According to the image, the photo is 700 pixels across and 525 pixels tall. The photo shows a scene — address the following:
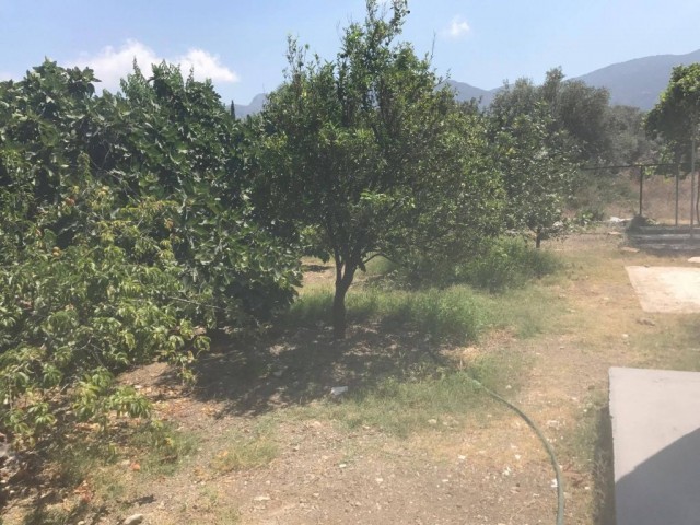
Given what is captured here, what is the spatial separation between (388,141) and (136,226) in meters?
2.39

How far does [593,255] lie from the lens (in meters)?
10.8

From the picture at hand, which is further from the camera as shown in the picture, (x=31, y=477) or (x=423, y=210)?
(x=423, y=210)

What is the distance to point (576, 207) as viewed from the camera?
17.1 m

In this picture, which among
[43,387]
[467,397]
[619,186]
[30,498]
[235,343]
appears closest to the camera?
[43,387]

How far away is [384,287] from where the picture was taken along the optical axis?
8500mm

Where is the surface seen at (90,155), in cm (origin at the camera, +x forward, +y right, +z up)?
(567, -256, 105)

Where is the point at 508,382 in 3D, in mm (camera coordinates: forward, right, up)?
(5027, 1382, -1048)

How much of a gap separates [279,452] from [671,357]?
12.6 ft

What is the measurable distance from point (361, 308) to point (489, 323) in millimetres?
1577

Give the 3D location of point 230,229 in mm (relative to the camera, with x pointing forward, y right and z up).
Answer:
(5250, -1094, 305)

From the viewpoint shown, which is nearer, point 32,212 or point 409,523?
point 409,523

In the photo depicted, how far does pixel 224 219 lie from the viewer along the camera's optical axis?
5.14 metres

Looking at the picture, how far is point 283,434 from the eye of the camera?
13.9ft

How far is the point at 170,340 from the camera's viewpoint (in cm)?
323

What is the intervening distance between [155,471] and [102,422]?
1137 millimetres

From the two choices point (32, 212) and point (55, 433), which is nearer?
point (55, 433)

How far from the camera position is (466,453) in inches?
151

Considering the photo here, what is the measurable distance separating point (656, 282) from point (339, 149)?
6.03 metres

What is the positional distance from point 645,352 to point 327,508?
12.6ft

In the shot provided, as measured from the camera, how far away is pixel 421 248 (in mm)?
5797

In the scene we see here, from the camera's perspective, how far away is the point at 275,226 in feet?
19.4

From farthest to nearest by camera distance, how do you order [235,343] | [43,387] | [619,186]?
[619,186], [235,343], [43,387]
